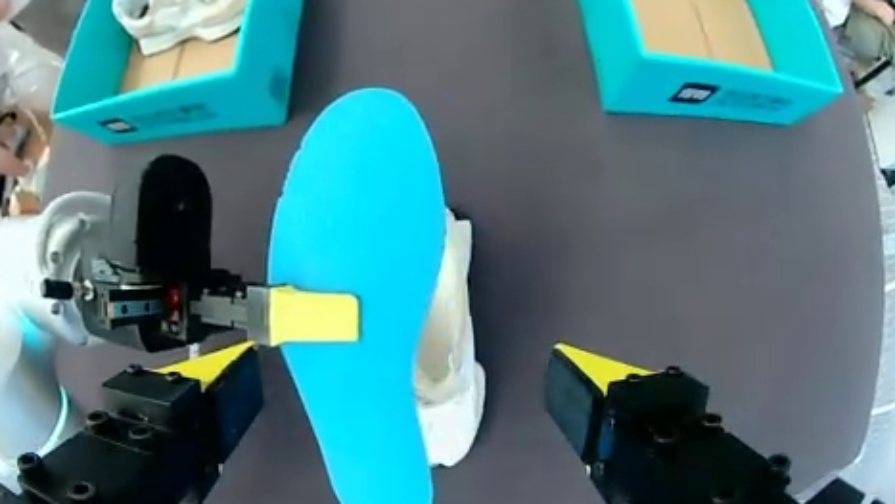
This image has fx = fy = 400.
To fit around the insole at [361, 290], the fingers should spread 0.082 m.
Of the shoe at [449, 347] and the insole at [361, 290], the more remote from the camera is the shoe.
